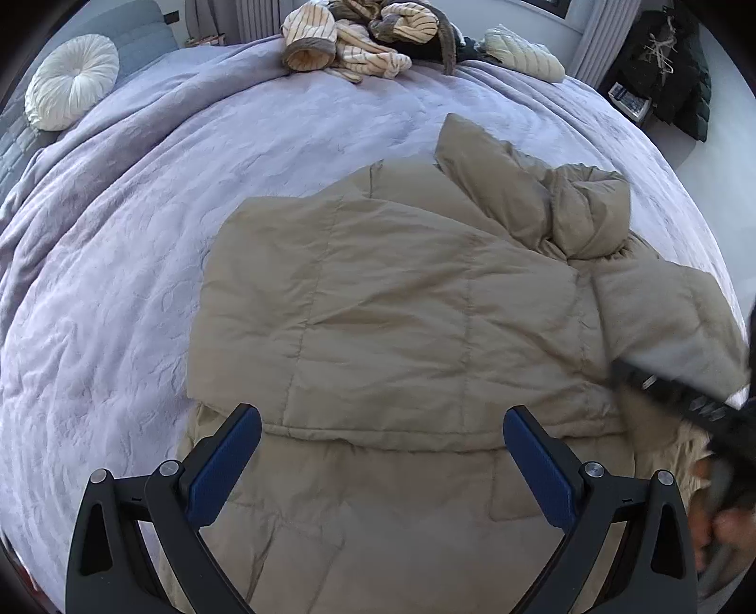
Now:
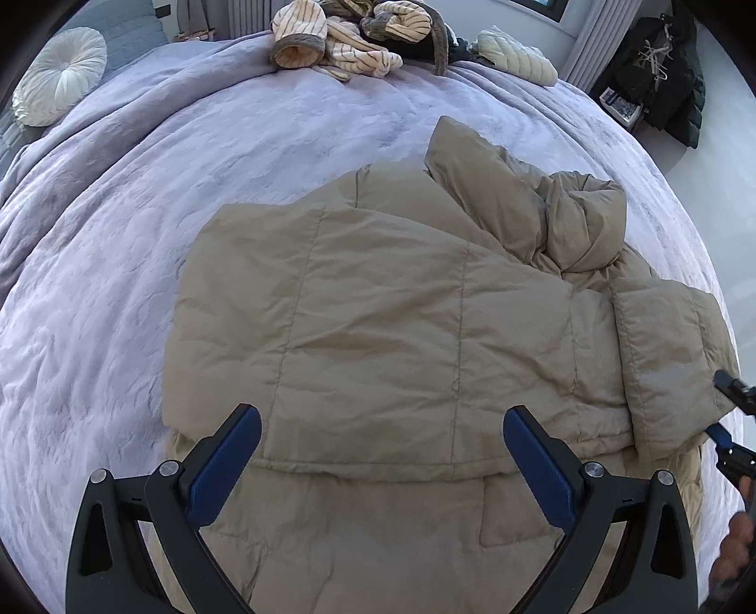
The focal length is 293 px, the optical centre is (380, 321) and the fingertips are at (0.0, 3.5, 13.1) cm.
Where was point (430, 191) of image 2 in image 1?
[439, 183]
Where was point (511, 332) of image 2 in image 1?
[517, 309]
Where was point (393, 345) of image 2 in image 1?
[405, 320]
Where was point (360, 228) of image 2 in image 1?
[374, 216]
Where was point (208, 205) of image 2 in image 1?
[229, 201]
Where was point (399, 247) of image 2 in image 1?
[410, 233]
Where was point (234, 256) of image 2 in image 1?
[257, 243]
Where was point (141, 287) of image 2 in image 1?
[166, 277]
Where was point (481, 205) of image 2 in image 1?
[487, 195]
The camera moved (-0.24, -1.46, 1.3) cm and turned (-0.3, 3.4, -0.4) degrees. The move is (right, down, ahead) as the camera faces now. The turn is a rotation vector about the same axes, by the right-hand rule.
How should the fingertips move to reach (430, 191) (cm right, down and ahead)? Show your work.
Same point in image 1: (439, 183)
Lens distortion: small
With the camera's turn undone = (439, 183) rotated by (0.3, -3.4, 0.4) degrees = (422, 183)
Parallax in x = 422 − 430 = -8 px, too small to triangulate
Depth ≈ 20.1 cm
Right of the camera ≈ 3.7 cm
Down from the camera ≈ -9.7 cm
Offset = (right, down, depth) − fingertips = (3.7, -9.7, 20.1) − (0.0, 3.5, 13.1) = (3.7, -13.2, 7.0) cm
Is that point where the fingertips would close? no
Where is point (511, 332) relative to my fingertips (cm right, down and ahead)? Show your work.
Same point in image 1: (517, 309)
Lens distortion: too large to triangulate
Depth ≈ 17.3 cm
Right of the camera ≈ 8.3 cm
Down from the camera ≈ 0.7 cm
Offset = (right, down, depth) − fingertips = (8.3, 0.7, 17.3) − (0.0, 3.5, 13.1) = (8.3, -2.8, 4.2) cm
Is that point where the fingertips would close? no
